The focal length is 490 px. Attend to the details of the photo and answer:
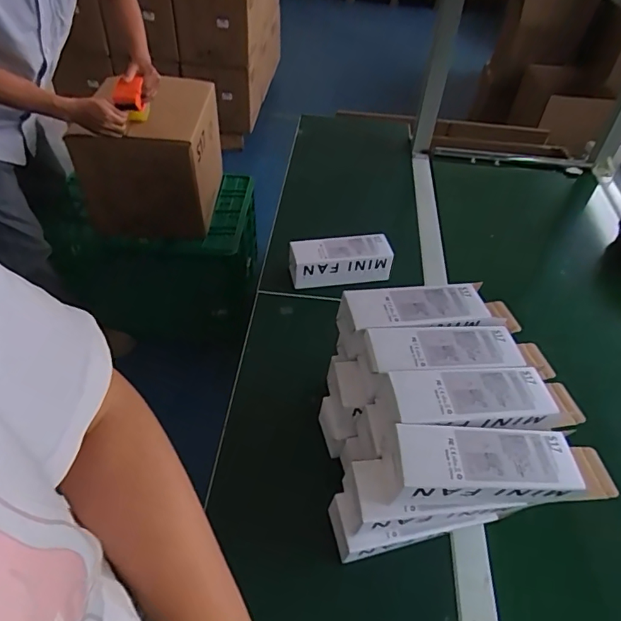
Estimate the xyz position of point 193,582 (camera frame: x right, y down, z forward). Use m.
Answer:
(-0.085, 0.198, 0.357)

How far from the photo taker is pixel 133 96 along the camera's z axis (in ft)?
4.105

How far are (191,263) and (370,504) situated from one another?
1286 millimetres

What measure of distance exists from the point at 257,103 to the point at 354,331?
2493 mm

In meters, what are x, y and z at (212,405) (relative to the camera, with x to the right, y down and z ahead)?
(-0.297, 0.287, 1.485)

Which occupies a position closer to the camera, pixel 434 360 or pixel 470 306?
pixel 434 360

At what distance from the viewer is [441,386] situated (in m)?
0.514

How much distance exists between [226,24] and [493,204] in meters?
1.576

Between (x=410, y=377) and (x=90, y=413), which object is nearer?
(x=90, y=413)

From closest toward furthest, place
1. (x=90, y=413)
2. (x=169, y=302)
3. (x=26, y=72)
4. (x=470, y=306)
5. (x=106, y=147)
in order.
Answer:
(x=90, y=413) → (x=470, y=306) → (x=26, y=72) → (x=106, y=147) → (x=169, y=302)

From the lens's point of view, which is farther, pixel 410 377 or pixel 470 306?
pixel 470 306

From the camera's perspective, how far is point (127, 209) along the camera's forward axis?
4.645 ft

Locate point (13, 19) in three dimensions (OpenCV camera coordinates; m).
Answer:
(-0.638, -0.625, 1.060)

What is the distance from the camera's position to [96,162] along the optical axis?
4.417ft

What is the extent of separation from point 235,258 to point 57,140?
0.659 metres

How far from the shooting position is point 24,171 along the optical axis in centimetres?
135.0

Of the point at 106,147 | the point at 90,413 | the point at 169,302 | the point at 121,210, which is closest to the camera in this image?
the point at 90,413

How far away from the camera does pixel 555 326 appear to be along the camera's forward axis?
1.211 meters

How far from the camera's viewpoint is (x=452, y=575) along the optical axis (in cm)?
55.1

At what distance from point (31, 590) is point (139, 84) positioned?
1.352m

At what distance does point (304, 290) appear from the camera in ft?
2.859

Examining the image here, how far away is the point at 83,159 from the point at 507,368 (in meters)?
1.264

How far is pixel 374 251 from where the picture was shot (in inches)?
33.93
